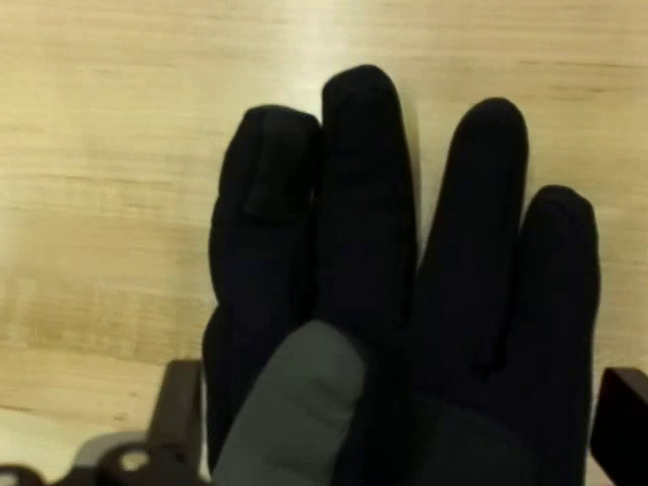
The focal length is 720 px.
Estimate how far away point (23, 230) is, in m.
0.275
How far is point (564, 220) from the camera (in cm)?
20.1
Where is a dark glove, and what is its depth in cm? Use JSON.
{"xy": [447, 440], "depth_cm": 21.4}
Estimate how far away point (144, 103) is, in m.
0.256
